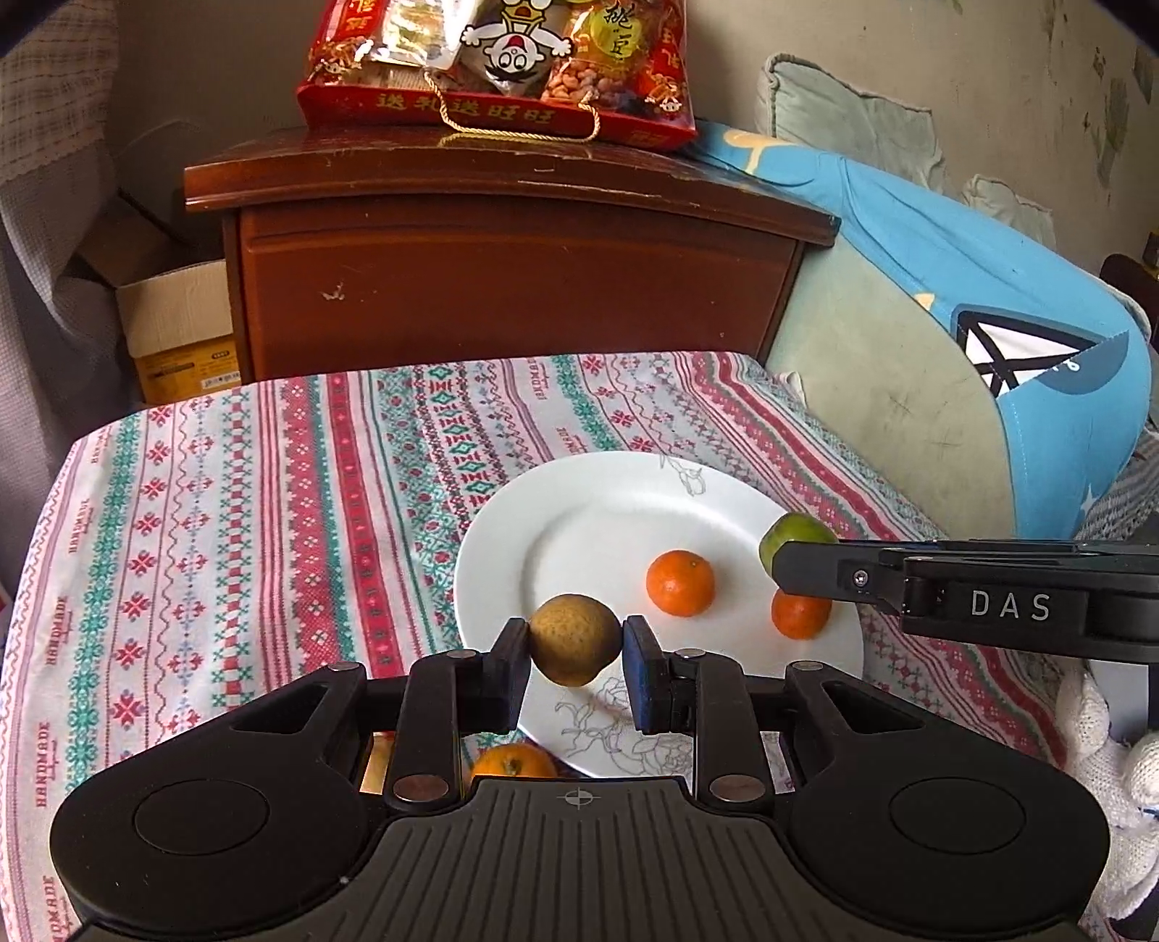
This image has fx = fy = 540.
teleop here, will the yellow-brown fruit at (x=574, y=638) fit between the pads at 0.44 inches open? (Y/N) N
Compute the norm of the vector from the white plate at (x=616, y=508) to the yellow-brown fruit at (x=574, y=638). Best guess: 6.3 inches.
